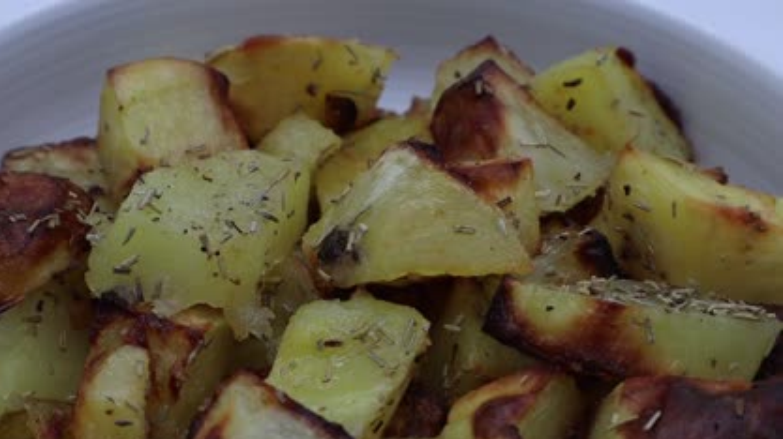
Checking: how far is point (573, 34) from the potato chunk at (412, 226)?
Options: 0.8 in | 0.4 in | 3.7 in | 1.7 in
3.7 in
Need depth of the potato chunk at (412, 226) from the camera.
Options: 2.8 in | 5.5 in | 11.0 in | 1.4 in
11.0 in
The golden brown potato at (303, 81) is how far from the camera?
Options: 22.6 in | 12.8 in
12.8 in
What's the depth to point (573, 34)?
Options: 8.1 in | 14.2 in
14.2 in
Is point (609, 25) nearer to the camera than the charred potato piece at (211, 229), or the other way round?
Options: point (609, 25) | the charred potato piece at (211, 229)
the charred potato piece at (211, 229)
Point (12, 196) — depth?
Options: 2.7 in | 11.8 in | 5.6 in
11.8 in
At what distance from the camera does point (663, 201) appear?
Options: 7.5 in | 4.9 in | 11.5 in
11.5 in
